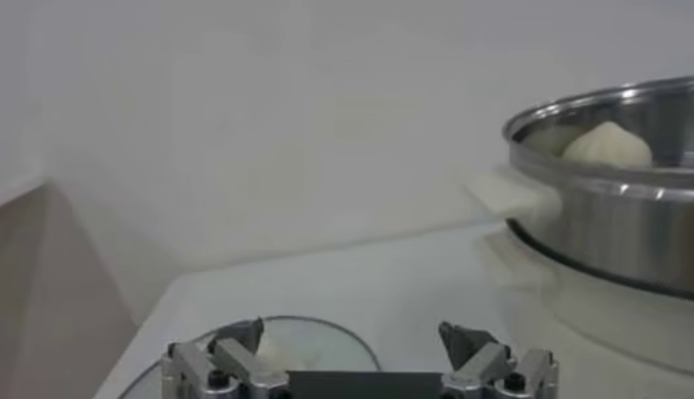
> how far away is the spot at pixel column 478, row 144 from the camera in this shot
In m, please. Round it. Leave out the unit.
0.69
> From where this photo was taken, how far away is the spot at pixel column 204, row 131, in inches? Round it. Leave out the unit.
27
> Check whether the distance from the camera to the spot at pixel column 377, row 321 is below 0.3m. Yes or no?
No.
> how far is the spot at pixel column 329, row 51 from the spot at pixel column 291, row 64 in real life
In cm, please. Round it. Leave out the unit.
6
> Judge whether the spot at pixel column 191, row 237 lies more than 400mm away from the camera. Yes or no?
Yes.
